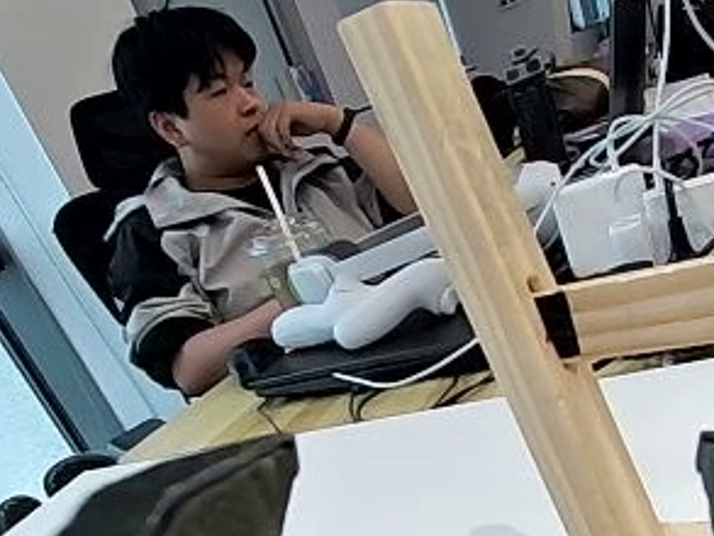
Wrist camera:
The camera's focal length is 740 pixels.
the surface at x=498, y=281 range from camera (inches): 8.8
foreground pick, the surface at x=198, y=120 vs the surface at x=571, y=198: surface at x=571, y=198
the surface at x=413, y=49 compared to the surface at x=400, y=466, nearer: surface at x=413, y=49
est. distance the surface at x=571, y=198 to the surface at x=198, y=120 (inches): 30.8
